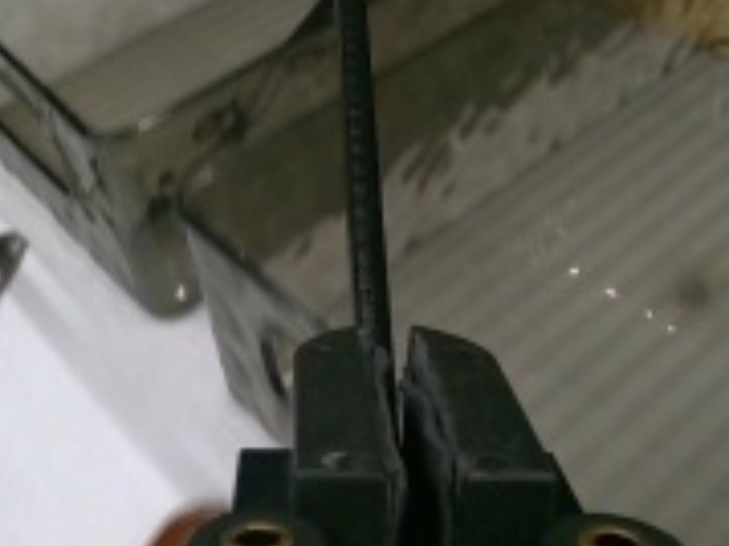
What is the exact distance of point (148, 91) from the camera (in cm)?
36.7

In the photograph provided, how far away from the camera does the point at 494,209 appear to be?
1.020 ft

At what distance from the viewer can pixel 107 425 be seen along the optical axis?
0.841 feet

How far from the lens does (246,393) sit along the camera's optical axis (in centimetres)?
24.8

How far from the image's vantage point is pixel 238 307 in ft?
0.690

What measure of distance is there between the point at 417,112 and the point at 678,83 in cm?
14.0

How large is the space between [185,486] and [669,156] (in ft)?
0.671

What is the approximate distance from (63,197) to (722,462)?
21.4cm

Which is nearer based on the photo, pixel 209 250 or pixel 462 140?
pixel 209 250

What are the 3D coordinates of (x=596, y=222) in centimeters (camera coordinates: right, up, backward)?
(7.7, 1.6, -30.5)

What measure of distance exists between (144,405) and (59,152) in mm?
80

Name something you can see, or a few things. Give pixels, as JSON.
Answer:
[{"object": "black chopstick", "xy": [364, 132]}]

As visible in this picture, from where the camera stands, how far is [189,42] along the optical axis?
15.33 inches

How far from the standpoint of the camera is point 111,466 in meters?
0.247

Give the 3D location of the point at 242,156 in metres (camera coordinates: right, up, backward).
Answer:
(-0.030, 0.028, -0.216)

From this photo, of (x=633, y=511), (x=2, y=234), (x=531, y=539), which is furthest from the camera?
(x=2, y=234)

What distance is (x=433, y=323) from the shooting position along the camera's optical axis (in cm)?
27.8

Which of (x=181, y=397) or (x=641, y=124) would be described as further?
(x=641, y=124)
